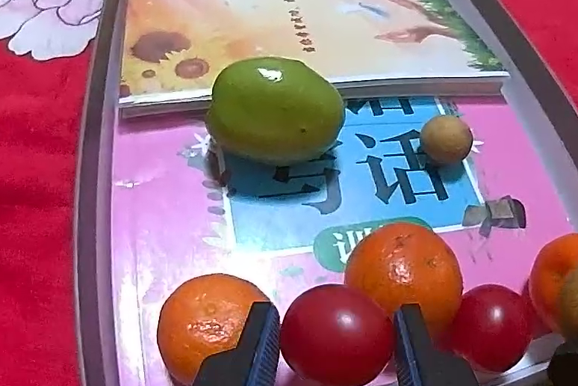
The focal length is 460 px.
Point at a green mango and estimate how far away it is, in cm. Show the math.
Position in the image: (274, 111)
Edge pixels: (211, 94), (342, 128)
Apparent span = sqrt((342 - 211)^2 + (128 - 94)^2) = 135 px
Actual span ≈ 5.2 cm
Distance = focal length * actual span / apparent span = 460 * 5.2 / 135 = 17.7 cm
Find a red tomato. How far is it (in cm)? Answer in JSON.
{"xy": [336, 335], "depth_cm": 11.1}
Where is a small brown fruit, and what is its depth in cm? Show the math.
Position in the image: (446, 139)
Edge pixels: (446, 114), (446, 168)
Apparent span = 168 - 114 = 54 px
Actual span ≈ 2.4 cm
Distance = focal length * actual span / apparent span = 460 * 2.4 / 54 = 20.4 cm
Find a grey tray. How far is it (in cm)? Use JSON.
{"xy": [91, 165], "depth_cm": 15.3}
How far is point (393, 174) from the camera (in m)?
0.203
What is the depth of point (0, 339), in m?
0.132
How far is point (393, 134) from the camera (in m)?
0.216
